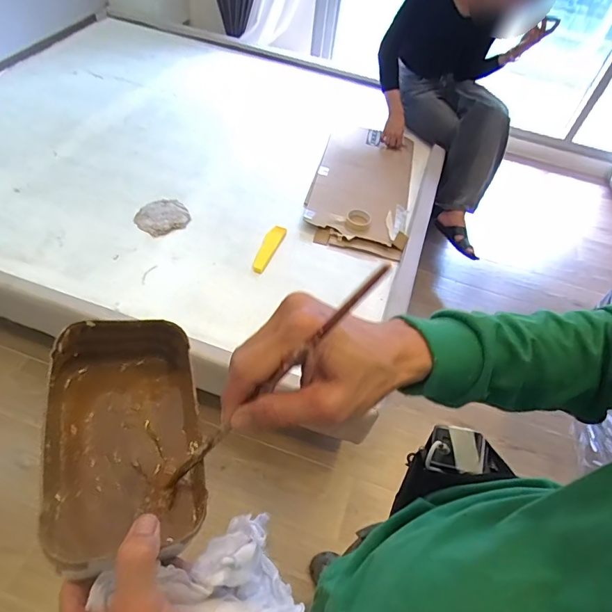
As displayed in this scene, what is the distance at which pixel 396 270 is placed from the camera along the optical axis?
1.557 m

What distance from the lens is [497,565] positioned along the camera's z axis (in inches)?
12.23

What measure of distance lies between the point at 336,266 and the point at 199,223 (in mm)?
501

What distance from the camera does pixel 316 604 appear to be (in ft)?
1.540

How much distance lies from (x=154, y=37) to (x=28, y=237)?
1274 millimetres

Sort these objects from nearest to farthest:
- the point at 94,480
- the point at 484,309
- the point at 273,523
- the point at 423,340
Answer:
the point at 423,340 < the point at 94,480 < the point at 273,523 < the point at 484,309

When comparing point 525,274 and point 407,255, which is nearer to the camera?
point 407,255

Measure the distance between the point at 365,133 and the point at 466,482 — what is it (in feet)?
5.669

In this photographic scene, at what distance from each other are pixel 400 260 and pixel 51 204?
1241 millimetres

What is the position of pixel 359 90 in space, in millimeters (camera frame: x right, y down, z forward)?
(267, -1080, 2213)

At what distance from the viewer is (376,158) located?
1894mm

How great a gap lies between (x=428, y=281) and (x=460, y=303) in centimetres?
20.7

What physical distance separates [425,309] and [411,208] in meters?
0.462

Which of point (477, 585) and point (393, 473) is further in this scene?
point (393, 473)

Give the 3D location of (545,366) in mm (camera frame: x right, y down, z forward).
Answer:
(176, 45, 324)

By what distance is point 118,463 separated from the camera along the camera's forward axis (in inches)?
14.47

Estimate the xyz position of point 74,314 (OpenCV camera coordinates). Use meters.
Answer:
(-0.652, 0.024, 1.240)

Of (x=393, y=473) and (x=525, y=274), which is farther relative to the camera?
(x=525, y=274)

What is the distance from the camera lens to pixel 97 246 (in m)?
1.405

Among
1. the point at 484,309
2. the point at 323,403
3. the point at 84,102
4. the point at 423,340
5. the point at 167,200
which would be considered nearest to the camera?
the point at 323,403

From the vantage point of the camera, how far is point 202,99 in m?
1.973

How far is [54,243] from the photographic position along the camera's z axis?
4.650ft

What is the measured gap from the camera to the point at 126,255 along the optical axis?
1.389 m
